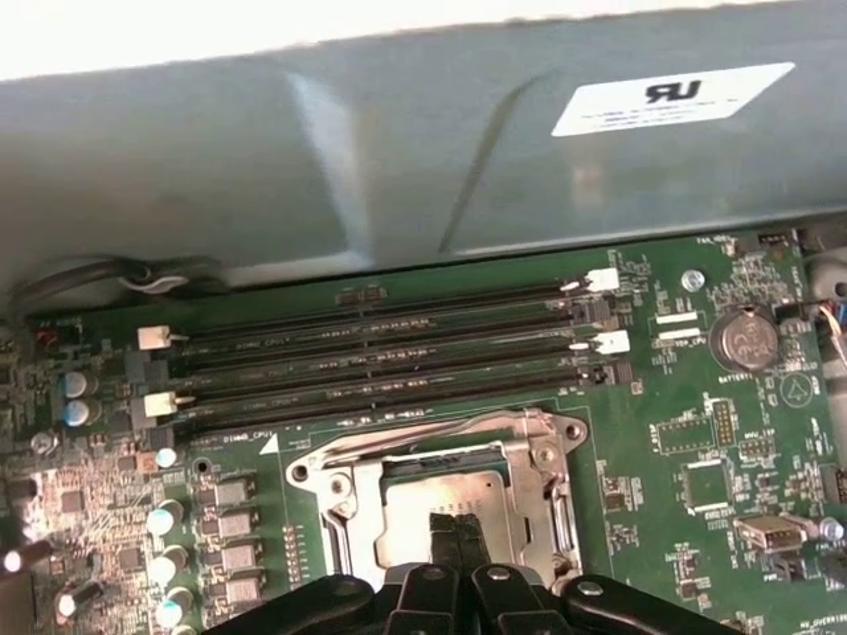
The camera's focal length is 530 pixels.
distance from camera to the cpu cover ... 0.17 m
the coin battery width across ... 0.02 m
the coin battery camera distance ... 0.18 m
